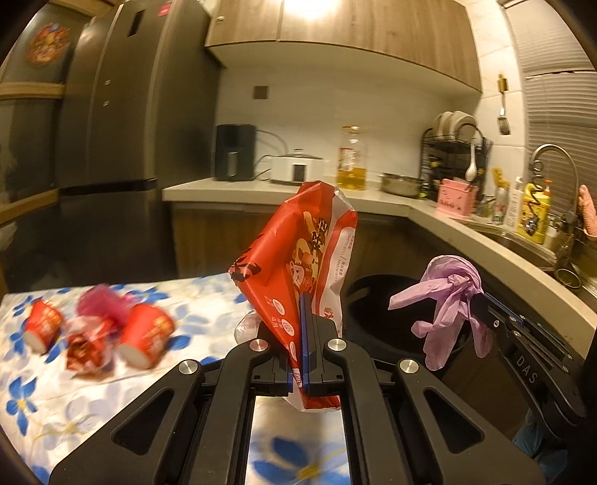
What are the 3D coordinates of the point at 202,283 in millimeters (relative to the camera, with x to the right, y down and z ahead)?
(-216, 90, 489)

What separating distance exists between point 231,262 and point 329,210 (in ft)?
2.653

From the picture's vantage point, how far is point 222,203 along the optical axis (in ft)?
2.728

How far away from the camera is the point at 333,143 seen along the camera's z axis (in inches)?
49.09

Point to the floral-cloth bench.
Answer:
(56,403)

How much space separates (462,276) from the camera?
158 mm

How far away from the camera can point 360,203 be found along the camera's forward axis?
0.807 m

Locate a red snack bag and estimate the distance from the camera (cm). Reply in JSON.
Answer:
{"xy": [299, 261], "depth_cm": 12.5}

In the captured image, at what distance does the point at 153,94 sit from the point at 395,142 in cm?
130.3

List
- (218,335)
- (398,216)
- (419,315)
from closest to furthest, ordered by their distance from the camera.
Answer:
(218,335) < (419,315) < (398,216)

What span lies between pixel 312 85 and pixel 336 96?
0.513ft

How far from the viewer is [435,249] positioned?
637 millimetres

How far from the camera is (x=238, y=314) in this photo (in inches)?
15.78

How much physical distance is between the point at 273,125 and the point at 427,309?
1227mm

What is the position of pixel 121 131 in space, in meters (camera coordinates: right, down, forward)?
(-0.656, -0.420, 0.595)

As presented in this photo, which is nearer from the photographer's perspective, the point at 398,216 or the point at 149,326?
the point at 149,326

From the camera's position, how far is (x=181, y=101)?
2.525ft

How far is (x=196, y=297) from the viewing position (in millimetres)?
434

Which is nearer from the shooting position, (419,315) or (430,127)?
(419,315)
